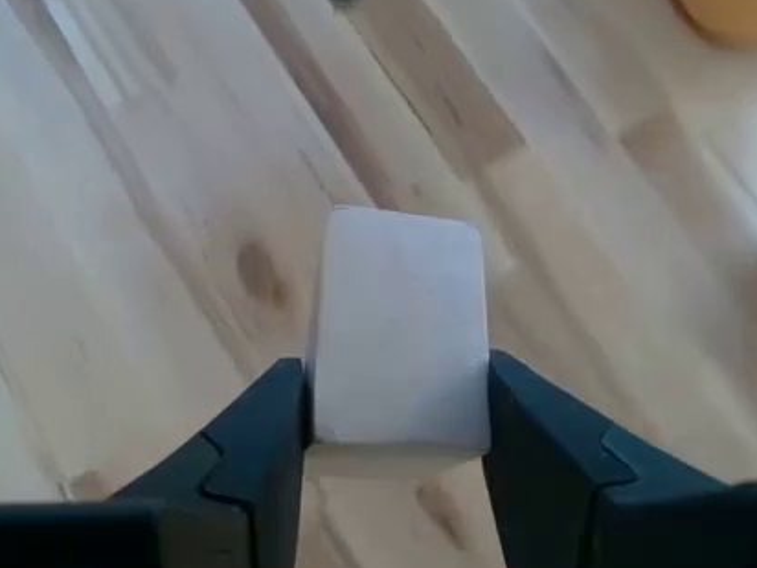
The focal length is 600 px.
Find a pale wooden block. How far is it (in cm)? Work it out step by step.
Position in the image: (399, 335)
Endpoints: (313, 341), (487, 341)
Apparent size = 487 - 313 = 174 px
Physical size ≈ 3.2 cm
Distance = focal length · physical size / apparent size = 600 · 3.2 / 174 = 11.0 cm
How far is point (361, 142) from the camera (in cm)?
29.8
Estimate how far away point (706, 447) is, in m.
0.272
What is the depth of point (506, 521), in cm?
8.8
